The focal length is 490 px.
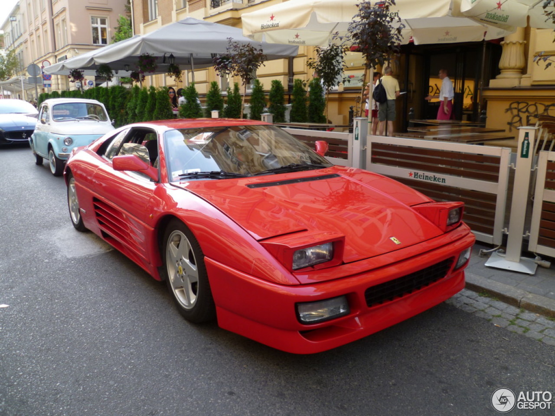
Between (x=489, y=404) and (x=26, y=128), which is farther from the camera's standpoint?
(x=26, y=128)

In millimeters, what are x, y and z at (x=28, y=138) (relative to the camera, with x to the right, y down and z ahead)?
(-8556, -2390, 16719)

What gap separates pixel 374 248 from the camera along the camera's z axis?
9.57ft

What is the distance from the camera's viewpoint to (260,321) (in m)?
2.73

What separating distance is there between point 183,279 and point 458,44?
38.0 feet

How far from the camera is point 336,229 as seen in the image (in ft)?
9.75

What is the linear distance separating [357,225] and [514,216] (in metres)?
2.12

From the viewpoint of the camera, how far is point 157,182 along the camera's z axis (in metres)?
3.80

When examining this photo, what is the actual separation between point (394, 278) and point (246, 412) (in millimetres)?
1094

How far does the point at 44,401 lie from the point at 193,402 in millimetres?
804

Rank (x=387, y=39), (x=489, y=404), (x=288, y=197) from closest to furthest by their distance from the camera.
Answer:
(x=489, y=404) → (x=288, y=197) → (x=387, y=39)

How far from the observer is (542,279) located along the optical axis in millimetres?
4125

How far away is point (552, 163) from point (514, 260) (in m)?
0.93

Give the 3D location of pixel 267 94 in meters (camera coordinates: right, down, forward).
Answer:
(-0.35, -3.96, 16.92)

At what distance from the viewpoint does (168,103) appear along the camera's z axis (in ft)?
44.9

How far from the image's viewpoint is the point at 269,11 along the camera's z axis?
8.12 meters

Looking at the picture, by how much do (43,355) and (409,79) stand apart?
41.6 feet

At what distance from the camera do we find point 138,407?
2.54m

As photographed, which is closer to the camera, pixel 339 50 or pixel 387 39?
pixel 387 39

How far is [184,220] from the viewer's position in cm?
324

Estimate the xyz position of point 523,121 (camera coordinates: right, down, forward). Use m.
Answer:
(4.94, -1.73, 9.76)

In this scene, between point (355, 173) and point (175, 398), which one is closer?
point (175, 398)

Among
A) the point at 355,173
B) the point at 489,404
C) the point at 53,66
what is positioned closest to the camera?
the point at 489,404
